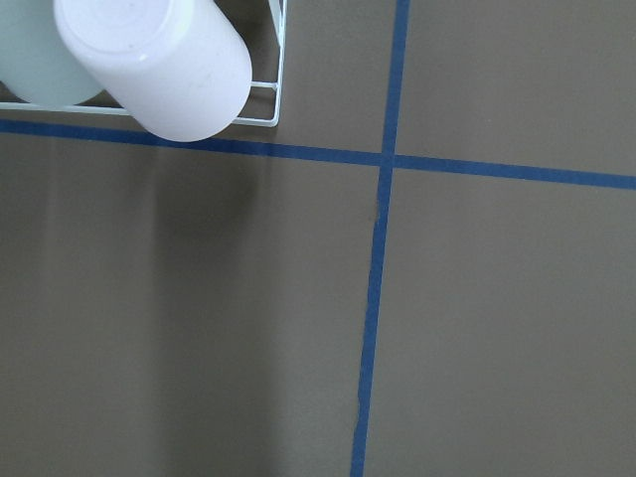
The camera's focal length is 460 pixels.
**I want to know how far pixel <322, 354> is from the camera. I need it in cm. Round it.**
35 centimetres

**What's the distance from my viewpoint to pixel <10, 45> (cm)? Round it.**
21 centimetres

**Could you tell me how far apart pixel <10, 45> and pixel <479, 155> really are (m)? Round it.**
0.29 metres

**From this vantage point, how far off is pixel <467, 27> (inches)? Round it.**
13 inches

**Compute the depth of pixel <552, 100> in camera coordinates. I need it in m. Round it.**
0.34 metres

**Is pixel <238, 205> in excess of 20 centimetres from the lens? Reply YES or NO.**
YES

